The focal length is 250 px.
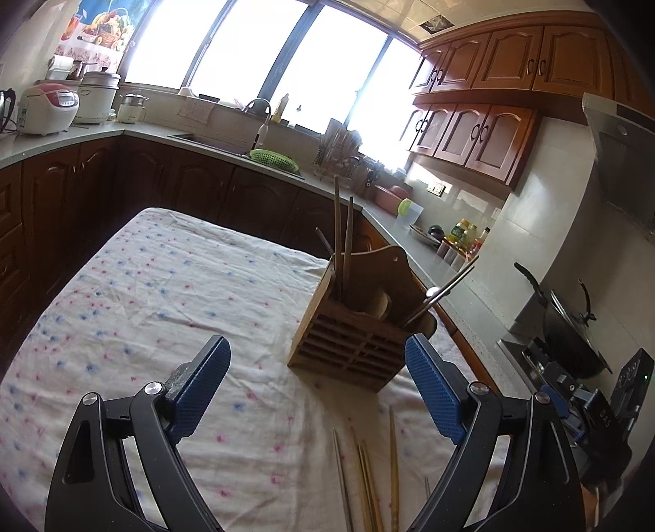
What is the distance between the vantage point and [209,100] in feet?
4.775

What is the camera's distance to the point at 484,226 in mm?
1120

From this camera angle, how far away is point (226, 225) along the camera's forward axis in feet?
4.207

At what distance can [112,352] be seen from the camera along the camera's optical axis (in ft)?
0.639

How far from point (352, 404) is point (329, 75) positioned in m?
2.067

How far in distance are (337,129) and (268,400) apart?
5.251ft

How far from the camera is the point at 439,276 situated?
0.806m

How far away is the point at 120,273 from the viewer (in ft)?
0.948

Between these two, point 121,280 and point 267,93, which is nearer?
point 121,280

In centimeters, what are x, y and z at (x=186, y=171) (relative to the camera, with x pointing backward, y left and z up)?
(-109.8, 65.1, 49.4)

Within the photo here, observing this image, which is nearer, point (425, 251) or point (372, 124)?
point (425, 251)

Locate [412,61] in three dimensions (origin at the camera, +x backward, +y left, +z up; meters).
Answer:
(-1.469, -0.816, 1.739)

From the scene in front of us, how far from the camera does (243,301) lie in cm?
37.6

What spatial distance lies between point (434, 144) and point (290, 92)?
111.4 cm

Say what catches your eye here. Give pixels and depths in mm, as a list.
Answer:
- grey kitchen counter (463, 303): 684 mm
- green basket (272, 160): 1249 mm
- metal spoon (434, 293): 309 mm
- flowered cloth (156, 295): 298 mm
- dish rack (340, 152): 1496 mm
- stove (516, 363): 449 mm

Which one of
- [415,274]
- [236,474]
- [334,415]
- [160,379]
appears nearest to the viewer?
[236,474]

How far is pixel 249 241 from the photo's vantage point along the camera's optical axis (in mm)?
537

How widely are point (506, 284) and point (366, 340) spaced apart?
79.1cm
